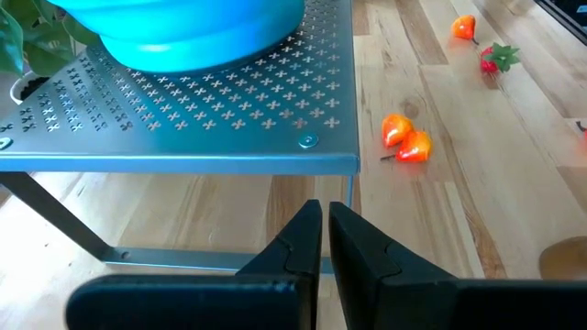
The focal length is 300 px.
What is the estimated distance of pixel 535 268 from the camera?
0.220 m

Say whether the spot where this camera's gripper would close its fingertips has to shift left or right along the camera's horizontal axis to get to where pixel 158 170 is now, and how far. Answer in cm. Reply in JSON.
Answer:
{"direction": "left", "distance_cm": 7.9}

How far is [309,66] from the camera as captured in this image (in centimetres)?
18.1

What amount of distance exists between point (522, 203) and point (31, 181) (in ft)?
1.225

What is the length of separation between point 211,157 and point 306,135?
46 mm

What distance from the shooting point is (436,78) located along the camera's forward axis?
1.293 feet

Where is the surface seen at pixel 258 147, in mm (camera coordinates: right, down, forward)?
(-18, -9, 139)

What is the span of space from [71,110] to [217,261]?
0.152 meters

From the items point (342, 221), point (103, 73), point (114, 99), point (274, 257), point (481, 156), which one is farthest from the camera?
point (481, 156)

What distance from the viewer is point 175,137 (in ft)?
0.496

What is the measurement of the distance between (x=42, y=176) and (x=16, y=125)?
0.705 feet

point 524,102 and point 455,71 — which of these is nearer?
point 524,102

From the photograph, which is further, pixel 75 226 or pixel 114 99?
pixel 75 226

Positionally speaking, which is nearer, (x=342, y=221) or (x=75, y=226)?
(x=342, y=221)

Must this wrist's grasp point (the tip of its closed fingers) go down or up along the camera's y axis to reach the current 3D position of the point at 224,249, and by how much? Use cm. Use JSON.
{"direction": "down", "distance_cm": 5.3}

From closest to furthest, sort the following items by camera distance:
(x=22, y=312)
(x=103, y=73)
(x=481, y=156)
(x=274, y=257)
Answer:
(x=274, y=257) → (x=103, y=73) → (x=22, y=312) → (x=481, y=156)

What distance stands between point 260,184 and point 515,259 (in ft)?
0.741

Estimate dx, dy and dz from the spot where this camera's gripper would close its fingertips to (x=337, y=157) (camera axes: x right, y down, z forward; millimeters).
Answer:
(8, -23, 20)

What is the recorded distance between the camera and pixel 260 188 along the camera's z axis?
30.0cm

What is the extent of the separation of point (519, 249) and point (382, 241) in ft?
0.735

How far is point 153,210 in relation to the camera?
295 mm

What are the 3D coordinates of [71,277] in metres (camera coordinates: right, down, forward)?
(-0.195, 0.095, 0.255)

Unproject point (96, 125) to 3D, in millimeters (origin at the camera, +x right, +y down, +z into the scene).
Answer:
(-113, -24, 166)

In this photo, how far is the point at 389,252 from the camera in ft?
0.221

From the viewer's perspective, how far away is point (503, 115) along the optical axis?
332 mm

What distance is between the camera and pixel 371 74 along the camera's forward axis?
0.416 m

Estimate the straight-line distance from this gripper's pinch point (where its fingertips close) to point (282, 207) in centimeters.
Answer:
17.5
